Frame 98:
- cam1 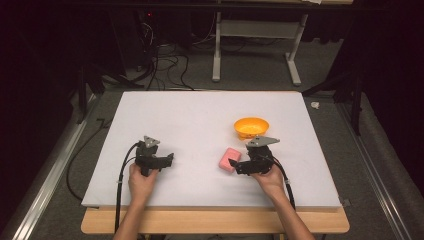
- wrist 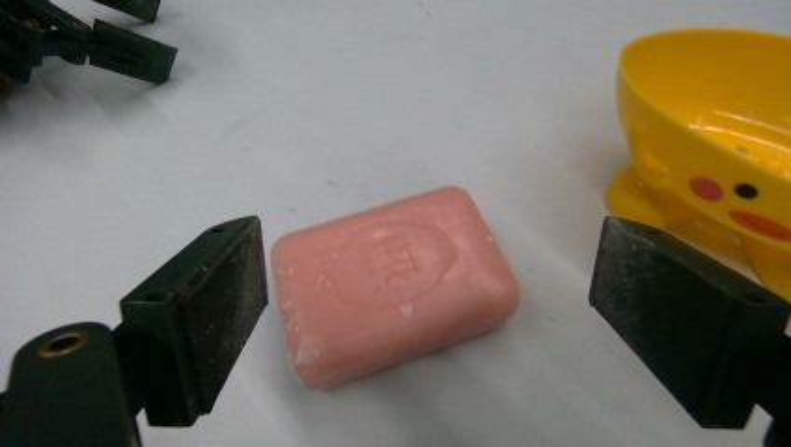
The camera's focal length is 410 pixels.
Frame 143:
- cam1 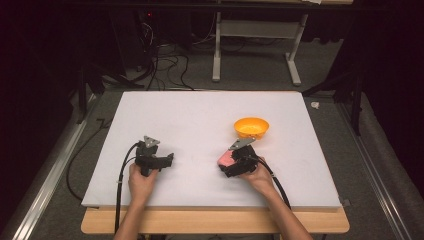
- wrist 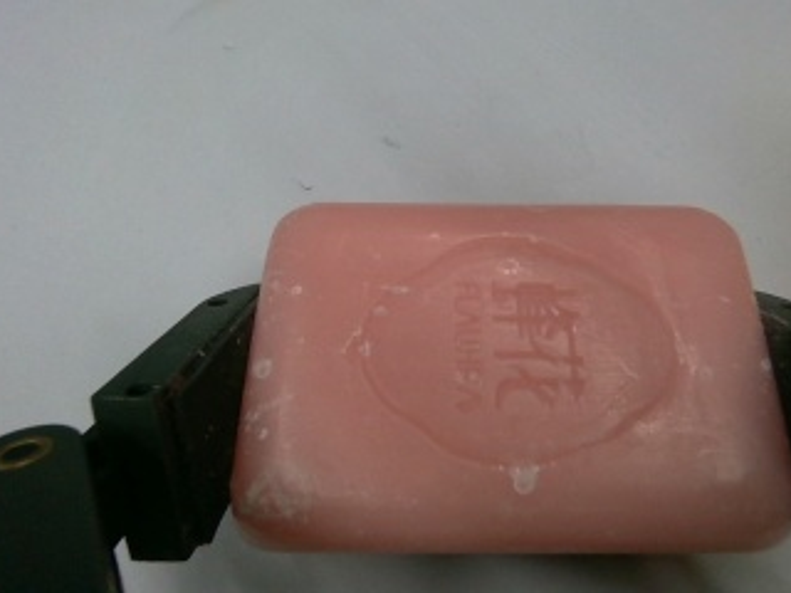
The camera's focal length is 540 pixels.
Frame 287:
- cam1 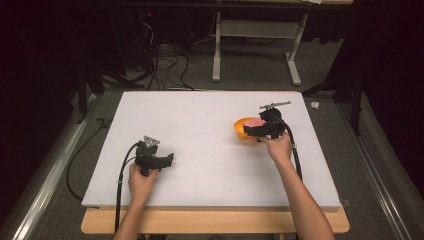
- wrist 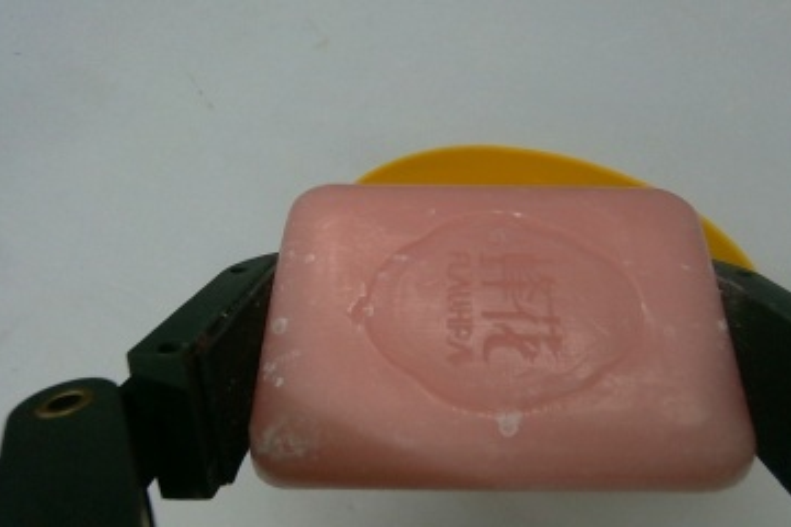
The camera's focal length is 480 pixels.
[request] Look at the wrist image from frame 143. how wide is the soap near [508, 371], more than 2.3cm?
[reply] yes
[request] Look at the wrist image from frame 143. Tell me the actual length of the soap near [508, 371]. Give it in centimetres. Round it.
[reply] 7
